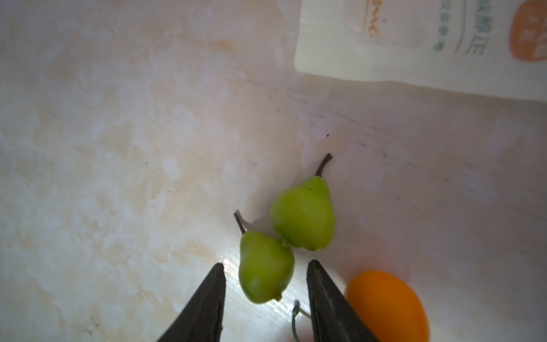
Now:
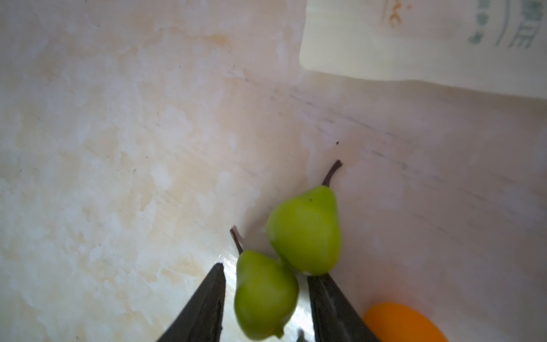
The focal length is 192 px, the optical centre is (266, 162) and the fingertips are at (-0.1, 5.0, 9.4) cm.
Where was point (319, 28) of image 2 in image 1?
[311, 37]
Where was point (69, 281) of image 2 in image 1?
[84, 266]
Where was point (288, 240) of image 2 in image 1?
[290, 224]
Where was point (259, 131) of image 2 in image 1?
[260, 125]
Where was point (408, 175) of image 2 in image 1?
[387, 162]
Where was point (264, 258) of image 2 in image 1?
[265, 236]
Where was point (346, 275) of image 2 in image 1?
[336, 249]
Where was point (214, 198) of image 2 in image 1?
[220, 186]
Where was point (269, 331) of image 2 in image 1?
[269, 295]
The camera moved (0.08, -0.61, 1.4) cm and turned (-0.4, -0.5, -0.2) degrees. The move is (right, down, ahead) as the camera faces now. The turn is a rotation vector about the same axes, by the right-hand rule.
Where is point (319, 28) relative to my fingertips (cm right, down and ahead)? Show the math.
Match in image 1: (311, 37)
Lens distortion: small
Corrected for the turn = (311, 37) rotated by (0.4, 0.5, 0.2) degrees = (313, 35)
Shift in y = 35 - 28 = 7 px, too small to triangulate
Estimated depth ≈ 8.0 cm
Right of the camera ≈ 2.2 cm
Down from the camera ≈ -5.2 cm
Offset = (right, down, depth) - fingertips = (2.2, -5.2, 8.0) - (-0.1, 5.0, 9.4) = (2.3, -10.2, -1.4) cm
If I closed now, would that point be between the fingertips? no
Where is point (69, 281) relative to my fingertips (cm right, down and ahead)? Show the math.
Match in image 1: (84, 266)
Lens distortion: small
Corrected for the turn = (84, 266) rotated by (0.4, 0.5, 0.2) degrees = (87, 263)
Shift in x = 87 - 69 = 18 px
Pixels from centre = 87 - 266 = -179 px
Depth = (focal length × move right - pixels from centre × move ahead) / shift = (192 × 0.08 - (-179) × 1.4) / 18 = (15.36 - (-250.6)) / 18 = 265.96 / 18 = 14.8 cm
Right of the camera ≈ -15.2 cm
Down from the camera ≈ 8.6 cm
Offset = (right, down, depth) - fingertips = (-15.2, 8.6, 14.8) - (-0.1, 5.0, 9.4) = (-15.1, 3.6, 5.4) cm
If I closed now, would that point be between the fingertips? no
